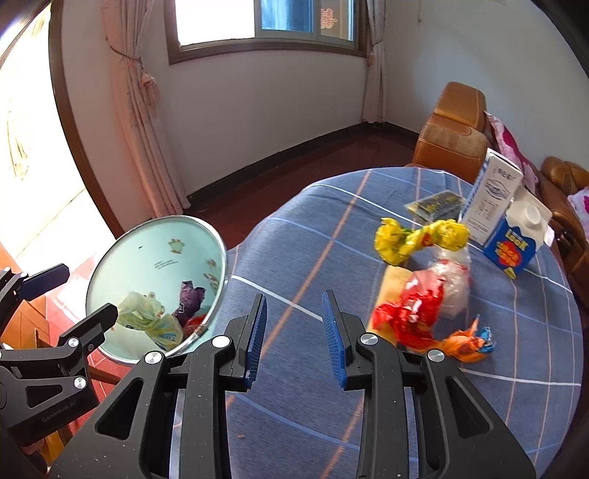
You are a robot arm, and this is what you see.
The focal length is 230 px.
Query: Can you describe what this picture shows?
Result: Two black robotic grippers reach over a table with a blue cloth, crumpled colorful wrappers, cartons and a pale round basin holding a few crumpled items, in a room with a window and a brown leather seat.
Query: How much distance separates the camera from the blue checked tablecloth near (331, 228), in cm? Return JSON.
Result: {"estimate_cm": 26.7}
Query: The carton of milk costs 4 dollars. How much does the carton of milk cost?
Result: 4 dollars
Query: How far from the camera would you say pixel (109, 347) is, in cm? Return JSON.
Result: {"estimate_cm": 18.3}
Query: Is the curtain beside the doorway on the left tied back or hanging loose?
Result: The curtain is tied back.
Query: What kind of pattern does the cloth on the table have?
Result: It has a checked pattern of crossing white, light blue and brownish lines.
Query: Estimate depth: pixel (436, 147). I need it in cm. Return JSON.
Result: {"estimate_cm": 81.3}
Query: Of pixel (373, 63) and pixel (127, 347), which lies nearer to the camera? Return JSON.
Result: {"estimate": "pixel (127, 347)"}
